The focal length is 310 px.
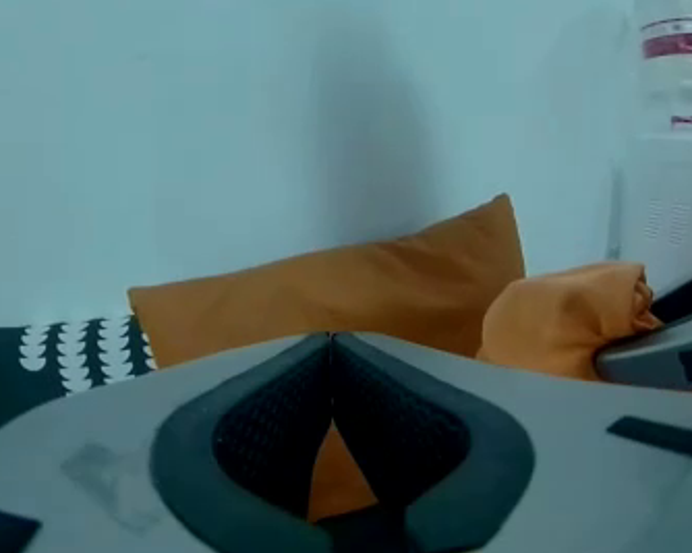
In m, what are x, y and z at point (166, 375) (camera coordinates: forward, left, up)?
(0.085, 0.050, -0.031)

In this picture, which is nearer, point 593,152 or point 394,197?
point 394,197

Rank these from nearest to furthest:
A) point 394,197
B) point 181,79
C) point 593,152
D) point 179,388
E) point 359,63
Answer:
point 179,388 < point 181,79 < point 359,63 < point 394,197 < point 593,152

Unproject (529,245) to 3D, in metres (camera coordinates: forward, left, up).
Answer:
(0.683, -0.425, 0.054)

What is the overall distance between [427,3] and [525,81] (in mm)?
280

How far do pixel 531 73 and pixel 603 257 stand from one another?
0.717 meters

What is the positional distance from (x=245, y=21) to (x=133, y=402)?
0.429 meters

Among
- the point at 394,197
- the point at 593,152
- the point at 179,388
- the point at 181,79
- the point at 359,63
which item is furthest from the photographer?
the point at 593,152

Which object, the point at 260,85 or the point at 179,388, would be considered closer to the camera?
the point at 179,388

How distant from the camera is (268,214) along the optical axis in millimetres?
410

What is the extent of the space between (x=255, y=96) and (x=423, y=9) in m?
0.322

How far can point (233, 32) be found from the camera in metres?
0.298

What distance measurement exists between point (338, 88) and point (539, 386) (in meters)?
0.425

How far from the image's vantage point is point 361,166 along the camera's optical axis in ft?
1.447

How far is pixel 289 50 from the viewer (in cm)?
33.5

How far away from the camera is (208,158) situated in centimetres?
35.2

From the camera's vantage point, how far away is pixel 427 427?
0.268 feet

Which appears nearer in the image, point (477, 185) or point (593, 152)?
point (477, 185)

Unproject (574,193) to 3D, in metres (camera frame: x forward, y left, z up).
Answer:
(0.706, -0.602, 0.180)

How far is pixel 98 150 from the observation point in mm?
296

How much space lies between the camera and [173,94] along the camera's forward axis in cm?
30.4

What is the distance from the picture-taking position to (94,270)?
34.2cm

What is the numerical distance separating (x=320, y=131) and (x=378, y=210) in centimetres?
15.3
